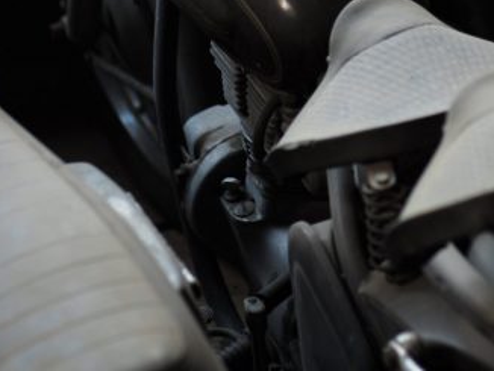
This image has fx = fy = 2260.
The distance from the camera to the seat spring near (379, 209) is 173.8 cm.
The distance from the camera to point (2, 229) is 163.2 cm.
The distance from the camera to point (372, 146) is 169.5 cm.
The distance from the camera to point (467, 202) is 153.6 cm.
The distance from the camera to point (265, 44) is 193.8 cm.
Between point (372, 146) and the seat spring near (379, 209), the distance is 6.9 cm.
